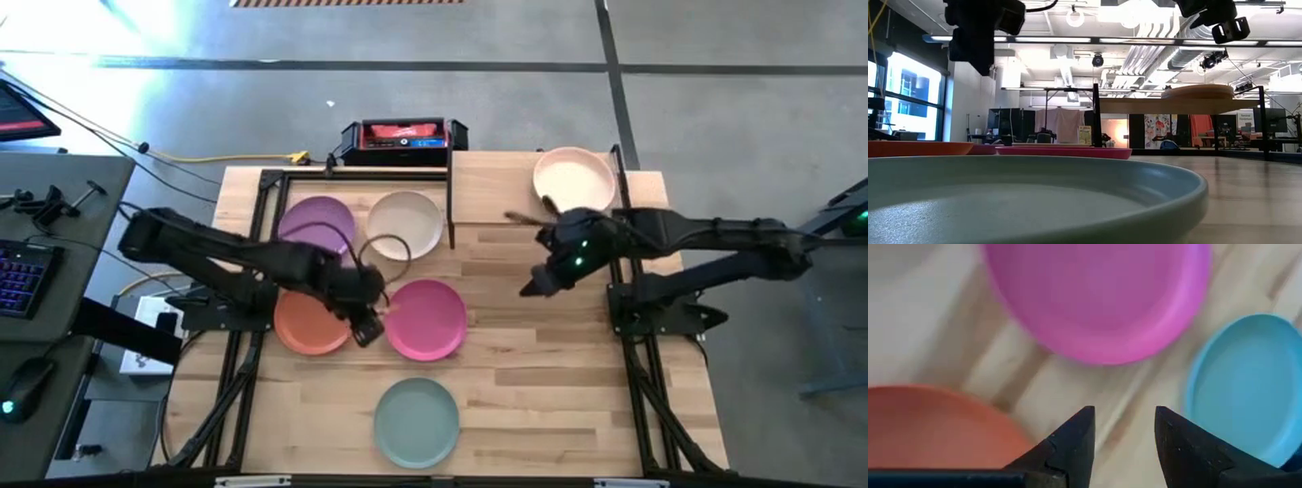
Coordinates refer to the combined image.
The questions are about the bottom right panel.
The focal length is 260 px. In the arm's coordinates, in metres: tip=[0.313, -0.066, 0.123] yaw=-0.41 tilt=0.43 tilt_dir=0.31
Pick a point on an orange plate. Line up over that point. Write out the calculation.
Orange plate: at (925, 426)
Going straight down, the gripper lands at: (1066, 384)
Offset right in the picture ~ -0.111 m
Offset up in the picture ~ -0.028 m
Picture right, in the arm's axes = (cos(yaw), sin(yaw)) = (cos(-0.41), sin(-0.41)) = (0.917, -0.399)
Picture up, in the arm's axes = (-sin(yaw), cos(yaw)) = (0.399, 0.917)
Move = offset right * picture right + offset up * picture up = -0.111 * (0.917, -0.399) + (-0.028) * (0.399, 0.917) = (-0.113, 0.019) m
New position = tip + move = (0.313, -0.066) + (-0.113, 0.019) = (0.200, -0.047) m
Distance to move = sqrt((-0.113)**2 + 0.019**2) = 0.115 m
Lined up to begin with (within 0.02 m)? 0.115 >= 0.02, so no
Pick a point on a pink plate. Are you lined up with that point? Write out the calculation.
Pink plate: at (1095, 284)
Going straight down, the gripper lands at: (1066, 384)
Offset right in the picture ~ 0.025 m
Offset up in the picture ~ 0.090 m
Picture right, in the arm's axes = (cos(yaw), sin(yaw)) = (cos(-0.41), sin(-0.41)) = (0.917, -0.399)
Picture up, in the arm's axes = (-sin(yaw), cos(yaw)) = (0.399, 0.917)
Move = offset right * picture right + offset up * picture up = 0.025 * (0.917, -0.399) + 0.090 * (0.399, 0.917) = (0.059, 0.073) m
New position = tip + move = (0.313, -0.066) + (0.059, 0.073) = (0.372, 0.007) m
Distance to move = sqrt(0.059**2 + 0.073**2) = 0.094 m
Lined up (within 0.02 m)? 0.094 >= 0.02, so no
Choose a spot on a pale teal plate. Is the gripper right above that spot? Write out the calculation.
Pale teal plate: at (1253, 387)
Going straight down, the gripper lands at: (1066, 384)
Offset right in the picture ~ 0.220 m
Offset up in the picture ~ -0.010 m
Picture right, in the arm's axes = (cos(yaw), sin(yaw)) = (cos(-0.41), sin(-0.41)) = (0.917, -0.399)
Picture up, in the arm's axes = (-sin(yaw), cos(yaw)) = (0.399, 0.917)
Move = offset right * picture right + offset up * picture up = 0.220 * (0.917, -0.399) + (-0.010) * (0.399, 0.917) = (0.198, -0.097) m
New position = tip + move = (0.313, -0.066) + (0.198, -0.097) = (0.511, -0.163) m
Distance to move = sqrt(0.198**2 + (-0.097)**2) = 0.220 m
Lined up (within 0.02 m)? 0.220 >= 0.02, so no
